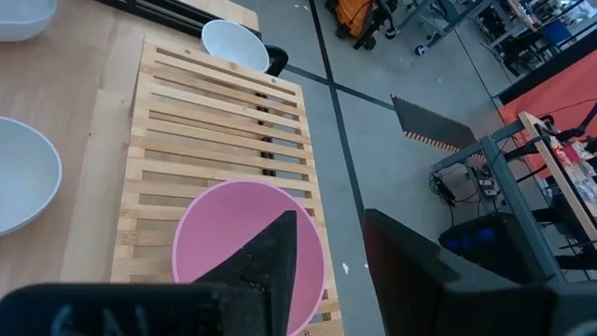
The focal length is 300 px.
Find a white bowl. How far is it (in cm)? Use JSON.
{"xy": [230, 43], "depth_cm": 68.2}
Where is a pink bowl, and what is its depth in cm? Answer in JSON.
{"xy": [239, 205], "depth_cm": 30.4}
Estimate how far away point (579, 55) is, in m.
3.785
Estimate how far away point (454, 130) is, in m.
3.354
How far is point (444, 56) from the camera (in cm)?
431.6
